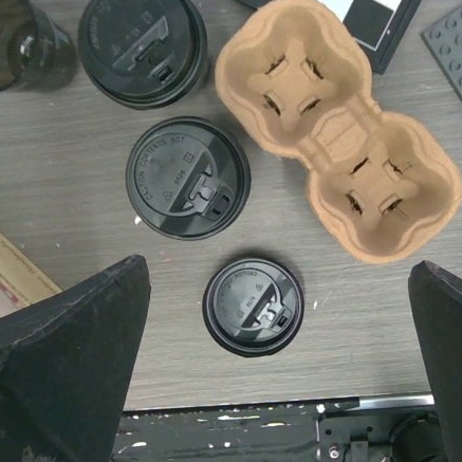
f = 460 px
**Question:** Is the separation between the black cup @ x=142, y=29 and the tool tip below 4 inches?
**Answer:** No.

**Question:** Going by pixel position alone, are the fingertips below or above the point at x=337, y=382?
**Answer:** Above.

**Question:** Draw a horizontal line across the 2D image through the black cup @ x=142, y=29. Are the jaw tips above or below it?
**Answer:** Below.

